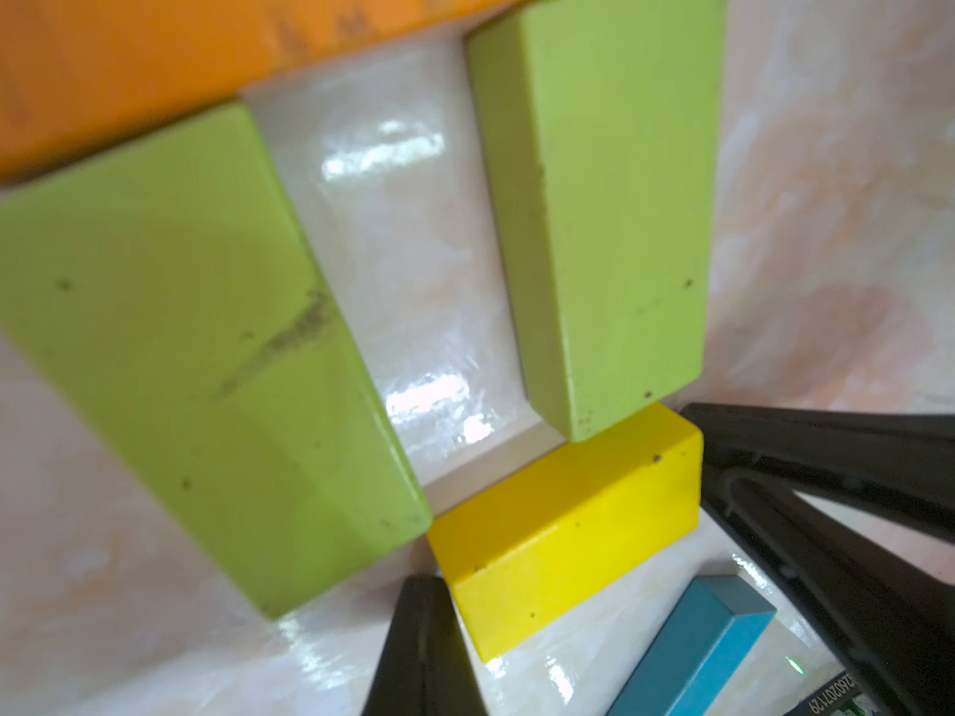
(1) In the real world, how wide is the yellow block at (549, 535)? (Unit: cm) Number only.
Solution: 3.1
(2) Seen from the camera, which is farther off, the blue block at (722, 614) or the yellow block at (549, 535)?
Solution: blue block
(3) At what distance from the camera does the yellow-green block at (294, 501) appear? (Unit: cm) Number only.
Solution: 5.6
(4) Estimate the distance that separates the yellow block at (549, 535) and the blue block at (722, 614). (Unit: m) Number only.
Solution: 0.100
